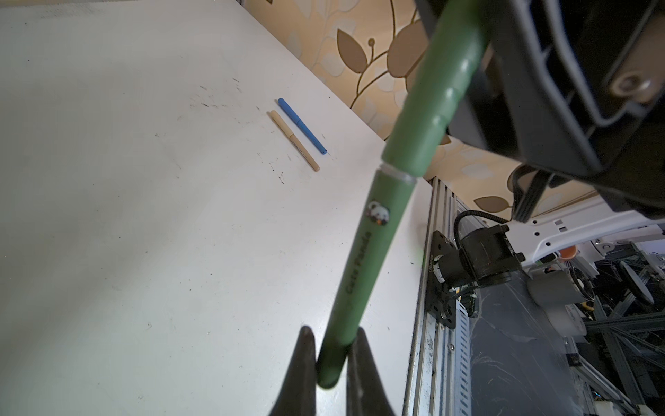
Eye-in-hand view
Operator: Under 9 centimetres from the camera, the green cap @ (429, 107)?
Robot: yes
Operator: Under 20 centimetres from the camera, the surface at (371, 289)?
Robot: yes
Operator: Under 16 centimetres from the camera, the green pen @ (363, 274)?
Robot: yes
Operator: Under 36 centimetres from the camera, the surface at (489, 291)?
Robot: no
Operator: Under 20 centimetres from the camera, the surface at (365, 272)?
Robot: yes
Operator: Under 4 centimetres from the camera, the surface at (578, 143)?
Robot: no
